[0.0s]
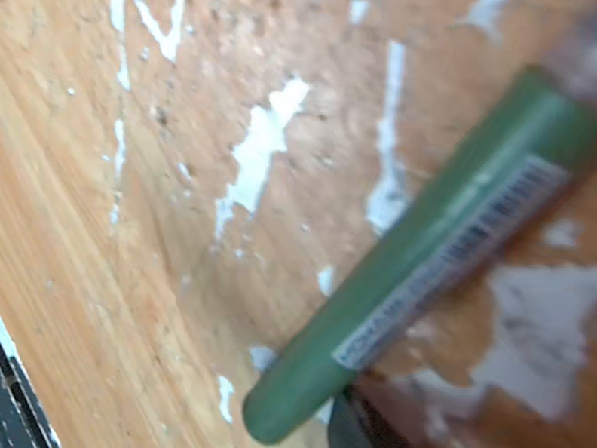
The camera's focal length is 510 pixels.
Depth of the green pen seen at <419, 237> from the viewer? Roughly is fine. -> 8 cm
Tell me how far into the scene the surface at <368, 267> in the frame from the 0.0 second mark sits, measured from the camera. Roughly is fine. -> 9 cm
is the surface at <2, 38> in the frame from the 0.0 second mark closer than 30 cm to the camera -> yes
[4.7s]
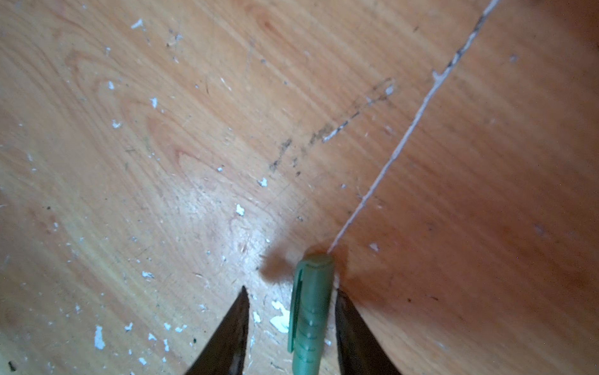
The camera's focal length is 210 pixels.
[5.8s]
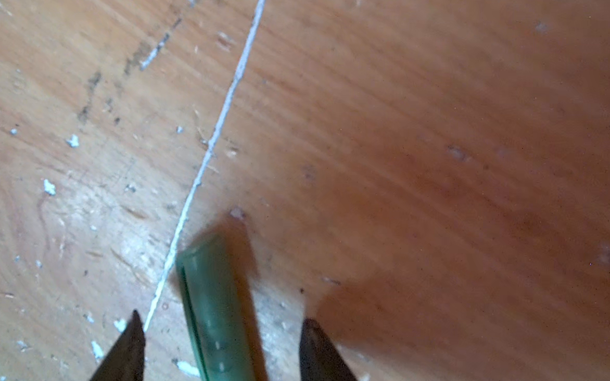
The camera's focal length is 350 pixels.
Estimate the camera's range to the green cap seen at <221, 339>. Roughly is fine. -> 10 cm
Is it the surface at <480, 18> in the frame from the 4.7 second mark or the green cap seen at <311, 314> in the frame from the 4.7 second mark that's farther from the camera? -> the green cap seen at <311, 314> in the frame from the 4.7 second mark
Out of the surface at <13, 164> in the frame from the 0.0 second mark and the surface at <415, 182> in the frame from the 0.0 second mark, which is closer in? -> the surface at <415, 182> in the frame from the 0.0 second mark
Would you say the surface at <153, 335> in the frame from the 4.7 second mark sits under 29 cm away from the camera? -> yes
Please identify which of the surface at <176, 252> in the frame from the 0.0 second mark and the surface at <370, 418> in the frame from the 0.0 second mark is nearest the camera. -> the surface at <370, 418> in the frame from the 0.0 second mark
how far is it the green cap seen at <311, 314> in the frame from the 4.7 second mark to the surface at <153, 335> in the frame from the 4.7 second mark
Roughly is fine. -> 11 cm
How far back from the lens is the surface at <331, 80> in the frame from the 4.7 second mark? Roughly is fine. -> 8 cm
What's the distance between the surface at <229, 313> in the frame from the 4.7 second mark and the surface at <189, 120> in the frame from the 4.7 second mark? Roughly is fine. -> 8 cm
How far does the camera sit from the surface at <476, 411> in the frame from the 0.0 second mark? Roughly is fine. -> 10 cm
